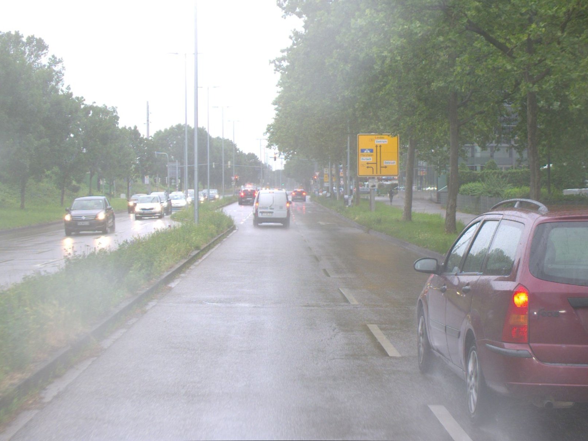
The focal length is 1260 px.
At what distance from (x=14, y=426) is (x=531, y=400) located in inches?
132

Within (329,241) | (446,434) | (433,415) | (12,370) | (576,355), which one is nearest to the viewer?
(576,355)

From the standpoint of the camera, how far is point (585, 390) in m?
7.01

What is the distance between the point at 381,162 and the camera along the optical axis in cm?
7874

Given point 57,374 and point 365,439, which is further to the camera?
point 57,374

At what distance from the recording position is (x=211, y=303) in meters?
17.3

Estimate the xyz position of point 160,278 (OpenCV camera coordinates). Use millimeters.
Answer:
(-2100, 905, 19735)

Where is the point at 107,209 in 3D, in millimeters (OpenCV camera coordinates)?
(-8013, -484, 54023)

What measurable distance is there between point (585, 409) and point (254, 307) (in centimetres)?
1016

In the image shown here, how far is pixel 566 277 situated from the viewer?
7.08m

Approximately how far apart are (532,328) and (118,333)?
718cm

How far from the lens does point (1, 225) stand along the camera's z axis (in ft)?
188

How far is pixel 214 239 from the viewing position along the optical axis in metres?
35.0

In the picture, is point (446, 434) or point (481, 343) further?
point (446, 434)

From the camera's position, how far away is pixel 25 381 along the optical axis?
923cm

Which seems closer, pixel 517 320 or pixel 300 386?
pixel 517 320

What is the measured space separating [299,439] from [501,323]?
1.52 m

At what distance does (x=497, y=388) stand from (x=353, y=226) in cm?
7148

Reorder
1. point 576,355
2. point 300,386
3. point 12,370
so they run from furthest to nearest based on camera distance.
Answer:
point 300,386 → point 12,370 → point 576,355

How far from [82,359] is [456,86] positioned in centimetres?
3128

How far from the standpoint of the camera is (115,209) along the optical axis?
179ft

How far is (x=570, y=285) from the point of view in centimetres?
707

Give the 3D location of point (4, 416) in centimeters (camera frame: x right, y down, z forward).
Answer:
(-185, 124, 803)
